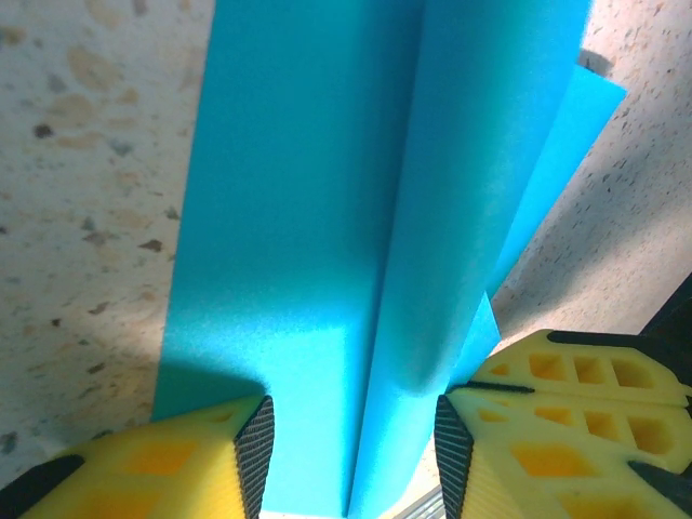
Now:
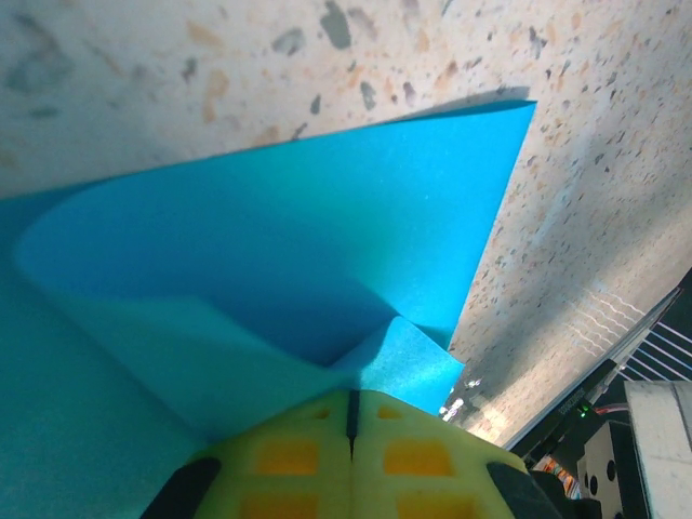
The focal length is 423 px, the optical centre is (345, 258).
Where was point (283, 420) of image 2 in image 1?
on the gripper
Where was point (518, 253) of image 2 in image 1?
[538, 243]
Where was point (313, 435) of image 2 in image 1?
on the gripper
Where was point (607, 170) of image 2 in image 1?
[609, 190]
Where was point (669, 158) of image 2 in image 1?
[651, 196]
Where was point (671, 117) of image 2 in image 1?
[658, 159]
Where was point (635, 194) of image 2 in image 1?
[623, 220]
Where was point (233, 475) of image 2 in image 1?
on the gripper
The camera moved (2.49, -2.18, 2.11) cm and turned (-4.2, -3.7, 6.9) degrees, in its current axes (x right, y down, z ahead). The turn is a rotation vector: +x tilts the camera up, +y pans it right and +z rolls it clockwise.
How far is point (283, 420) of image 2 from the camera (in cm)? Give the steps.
In image 1: it moves with the camera, so can't triangulate
Depth ~ 7.4 cm
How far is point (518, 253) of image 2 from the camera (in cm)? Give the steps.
In image 1: (538, 243)
Lens distortion: small
With the camera's turn undone = (538, 243) rotated by (4.2, 3.7, -6.9) degrees = (568, 185)
Shift in y = 185 - 253 = -68 px
Pixels from centre = 185 - 258 = -73 px
Depth = (focal length * move down - pixels from centre * move ahead) / shift = (423 * (-2.18) - (-73) * 2.11) / (-68) = (-922.14 - (-154.03)) / (-68) = -768.11 / (-68) = 11.3 cm
